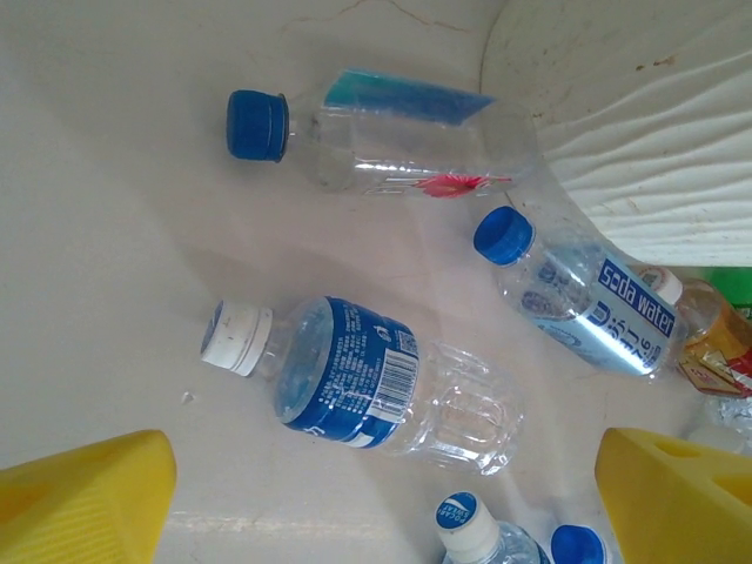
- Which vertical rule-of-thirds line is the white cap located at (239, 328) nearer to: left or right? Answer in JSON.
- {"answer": "left"}
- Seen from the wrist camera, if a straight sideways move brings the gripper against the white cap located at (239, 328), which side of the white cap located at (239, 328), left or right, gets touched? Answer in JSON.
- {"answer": "right"}
